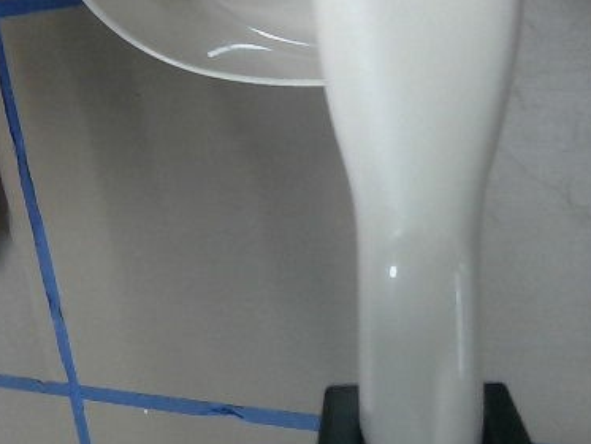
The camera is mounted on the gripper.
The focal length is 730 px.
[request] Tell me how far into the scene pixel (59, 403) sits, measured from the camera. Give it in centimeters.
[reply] I'd say 49.0 centimeters.
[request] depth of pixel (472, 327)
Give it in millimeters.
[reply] 135 millimeters from the camera.
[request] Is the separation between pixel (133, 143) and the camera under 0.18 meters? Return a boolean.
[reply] False
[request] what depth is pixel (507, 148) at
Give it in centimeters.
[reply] About 30.1 centimeters.
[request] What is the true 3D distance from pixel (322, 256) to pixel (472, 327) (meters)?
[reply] Somewhere around 0.229 meters.
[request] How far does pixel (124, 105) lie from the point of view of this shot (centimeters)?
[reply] 39.2 centimeters from the camera.
